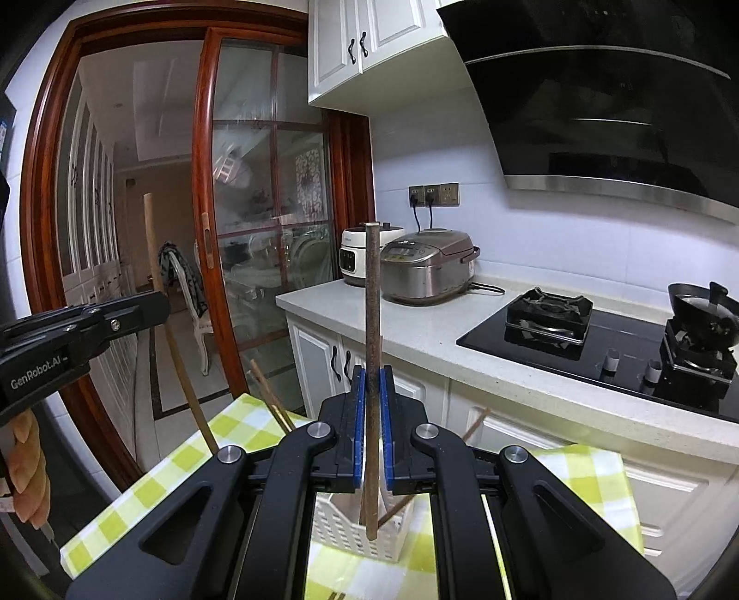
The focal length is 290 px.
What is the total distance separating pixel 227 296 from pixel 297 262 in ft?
1.249

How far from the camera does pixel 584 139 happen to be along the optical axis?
511 millimetres

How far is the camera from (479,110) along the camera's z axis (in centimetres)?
84.4

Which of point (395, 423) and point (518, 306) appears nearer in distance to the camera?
point (395, 423)

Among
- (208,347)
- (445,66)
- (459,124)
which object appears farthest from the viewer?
(208,347)

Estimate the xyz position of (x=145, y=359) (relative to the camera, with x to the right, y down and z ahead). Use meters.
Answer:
(-2.384, 0.576, 2.280)

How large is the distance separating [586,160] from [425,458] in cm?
88.0

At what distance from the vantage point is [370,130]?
4.171 ft

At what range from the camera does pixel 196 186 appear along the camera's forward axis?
0.887 m

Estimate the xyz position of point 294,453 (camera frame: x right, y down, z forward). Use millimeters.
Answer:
(-21, 40, 67)

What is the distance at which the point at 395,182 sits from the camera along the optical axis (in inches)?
49.44

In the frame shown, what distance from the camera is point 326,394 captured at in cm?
105.5

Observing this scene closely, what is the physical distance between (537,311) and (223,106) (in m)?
1.362

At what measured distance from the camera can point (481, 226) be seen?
101.5 cm

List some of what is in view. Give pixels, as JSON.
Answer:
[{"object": "checked cloth", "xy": [152, 485]}]

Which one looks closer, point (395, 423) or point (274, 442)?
point (395, 423)

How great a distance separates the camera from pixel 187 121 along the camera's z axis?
2.829m

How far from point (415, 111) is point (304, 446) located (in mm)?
1349
